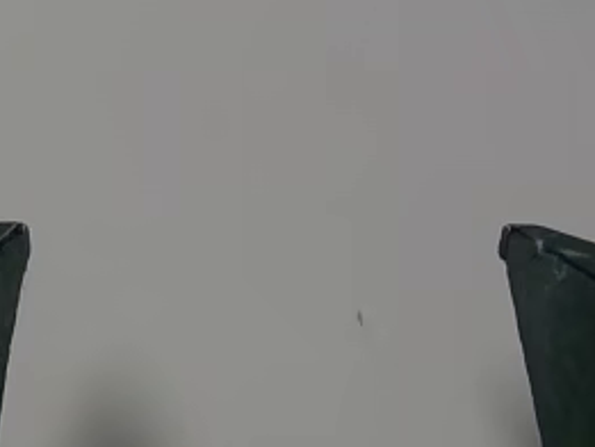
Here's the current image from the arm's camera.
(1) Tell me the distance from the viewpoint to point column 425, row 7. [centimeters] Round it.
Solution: Estimated at 22cm.
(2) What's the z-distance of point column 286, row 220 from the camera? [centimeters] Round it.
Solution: I'd estimate 17cm.
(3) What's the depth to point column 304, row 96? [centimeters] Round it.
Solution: The depth is 20cm.
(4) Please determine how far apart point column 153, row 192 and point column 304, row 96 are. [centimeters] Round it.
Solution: 4cm or so.
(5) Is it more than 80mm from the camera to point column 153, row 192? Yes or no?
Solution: yes
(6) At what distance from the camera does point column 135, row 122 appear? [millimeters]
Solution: The depth is 184mm.
